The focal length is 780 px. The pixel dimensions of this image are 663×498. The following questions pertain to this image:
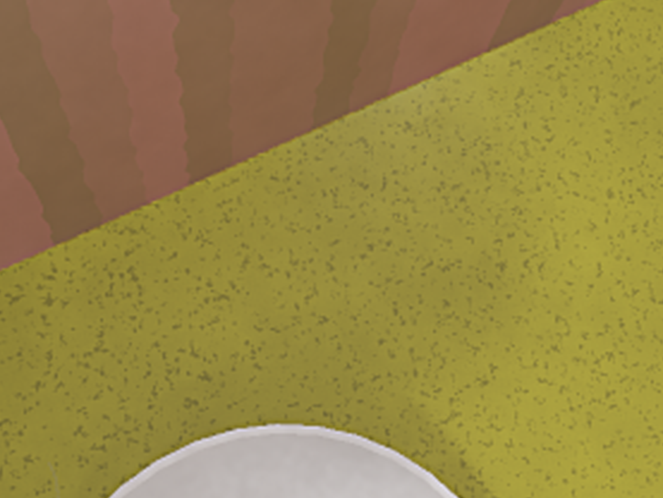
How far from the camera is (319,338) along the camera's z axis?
33.0 centimetres

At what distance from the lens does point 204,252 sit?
33.9 centimetres

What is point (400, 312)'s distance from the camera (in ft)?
1.113

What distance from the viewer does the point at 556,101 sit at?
1.300 ft

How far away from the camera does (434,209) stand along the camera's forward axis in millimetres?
362

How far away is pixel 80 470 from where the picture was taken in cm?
29.6
